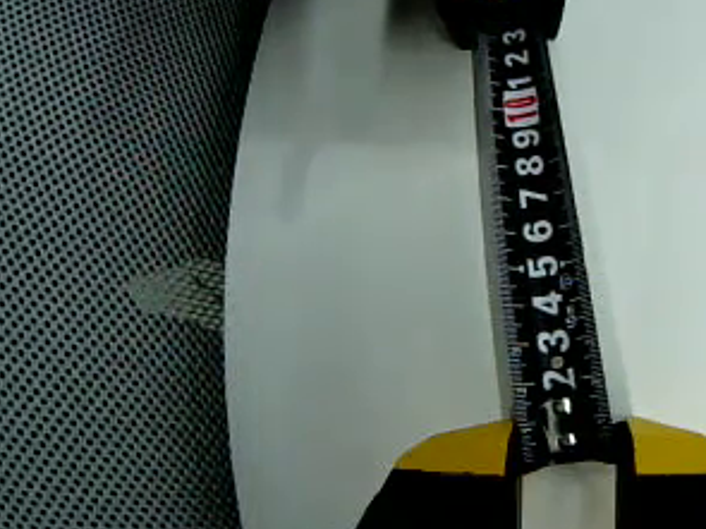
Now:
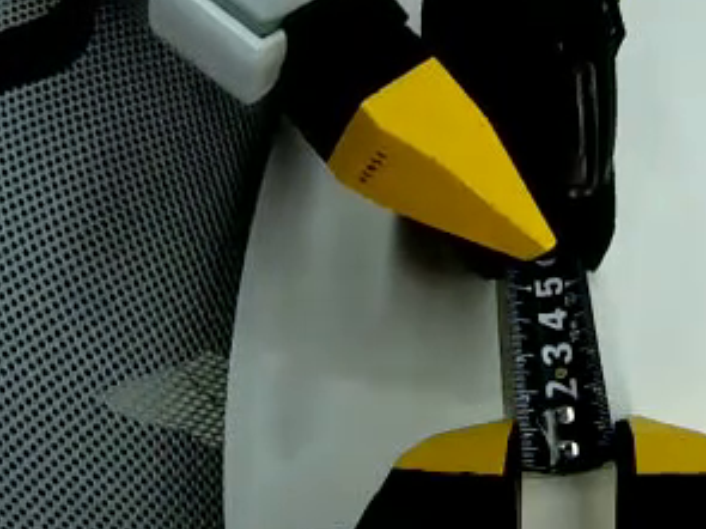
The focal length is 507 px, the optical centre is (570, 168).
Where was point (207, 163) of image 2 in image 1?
[216, 5]
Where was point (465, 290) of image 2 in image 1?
[445, 64]
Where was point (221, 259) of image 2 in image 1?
[228, 85]
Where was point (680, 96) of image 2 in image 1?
out of view
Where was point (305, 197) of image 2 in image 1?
[306, 15]
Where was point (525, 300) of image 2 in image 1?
[494, 52]
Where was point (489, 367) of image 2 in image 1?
[464, 120]
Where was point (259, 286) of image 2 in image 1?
[265, 89]
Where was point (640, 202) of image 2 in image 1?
out of view
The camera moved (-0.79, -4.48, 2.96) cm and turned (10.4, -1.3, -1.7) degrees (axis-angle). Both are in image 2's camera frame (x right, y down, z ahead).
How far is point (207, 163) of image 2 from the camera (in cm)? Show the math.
Match in image 1: (216, 5)
Lens distortion: too large to triangulate
Depth ≈ 17.5 cm
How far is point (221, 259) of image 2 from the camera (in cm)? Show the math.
Match in image 1: (228, 85)
Lens distortion: too large to triangulate
Depth ≈ 17.1 cm
